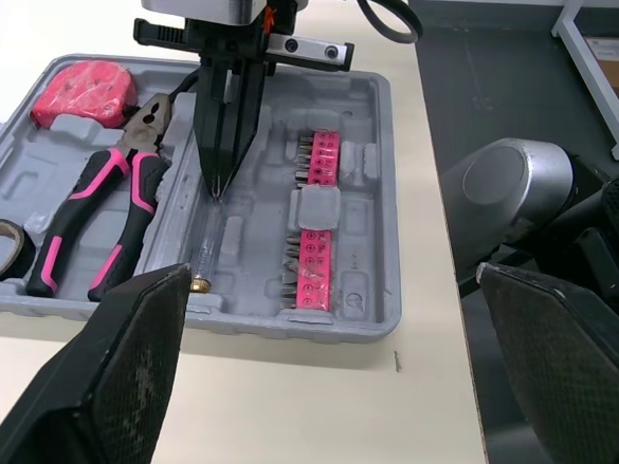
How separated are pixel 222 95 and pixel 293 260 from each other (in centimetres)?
9.2

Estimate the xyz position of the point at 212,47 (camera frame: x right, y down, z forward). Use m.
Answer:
(-0.046, -0.087, 0.195)

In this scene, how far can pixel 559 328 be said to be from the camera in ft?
0.24

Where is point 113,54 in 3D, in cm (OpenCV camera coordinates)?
(-16.1, -14.6, 33.7)

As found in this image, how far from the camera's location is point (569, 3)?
150.4 cm

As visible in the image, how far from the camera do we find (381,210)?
0.24 m

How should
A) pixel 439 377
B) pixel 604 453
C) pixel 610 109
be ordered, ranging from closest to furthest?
pixel 604 453
pixel 439 377
pixel 610 109

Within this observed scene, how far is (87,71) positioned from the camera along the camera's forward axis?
0.29 metres

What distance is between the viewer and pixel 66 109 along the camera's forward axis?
0.27 meters

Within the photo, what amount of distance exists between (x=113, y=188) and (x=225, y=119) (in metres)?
0.09

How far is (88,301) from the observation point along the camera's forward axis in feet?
0.65

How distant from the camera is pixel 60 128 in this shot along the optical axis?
26.6cm

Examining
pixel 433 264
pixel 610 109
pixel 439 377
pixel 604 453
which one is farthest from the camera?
pixel 610 109

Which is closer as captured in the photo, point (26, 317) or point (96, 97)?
point (26, 317)

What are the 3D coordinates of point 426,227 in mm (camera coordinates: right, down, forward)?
(70, -2, 247)

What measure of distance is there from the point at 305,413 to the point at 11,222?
0.625 ft

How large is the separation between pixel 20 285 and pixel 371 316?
17.8 cm

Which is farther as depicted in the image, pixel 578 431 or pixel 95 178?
pixel 95 178

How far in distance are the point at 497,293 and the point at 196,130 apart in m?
0.18

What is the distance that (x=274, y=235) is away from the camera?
23.2 centimetres

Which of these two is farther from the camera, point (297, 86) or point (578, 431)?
point (297, 86)

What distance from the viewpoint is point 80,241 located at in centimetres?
22.4

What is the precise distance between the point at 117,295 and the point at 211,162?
16.2cm
